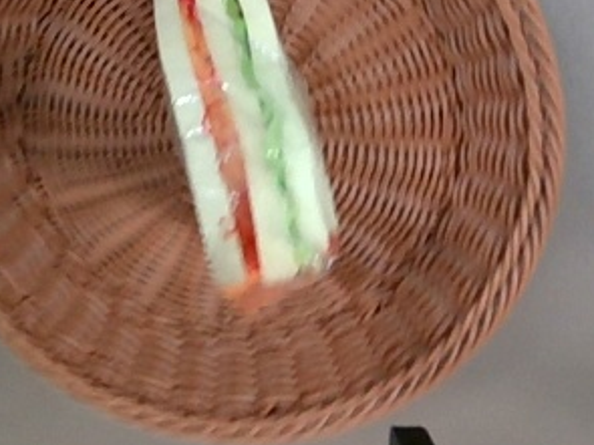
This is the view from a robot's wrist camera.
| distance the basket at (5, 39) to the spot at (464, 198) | 0.233 meters |
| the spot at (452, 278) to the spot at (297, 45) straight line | 0.134 meters |
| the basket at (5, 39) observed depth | 0.355 meters |
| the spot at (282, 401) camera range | 0.398 meters |
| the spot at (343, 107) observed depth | 0.371 meters |
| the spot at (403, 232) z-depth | 0.398 meters |
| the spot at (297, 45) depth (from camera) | 0.359 meters |
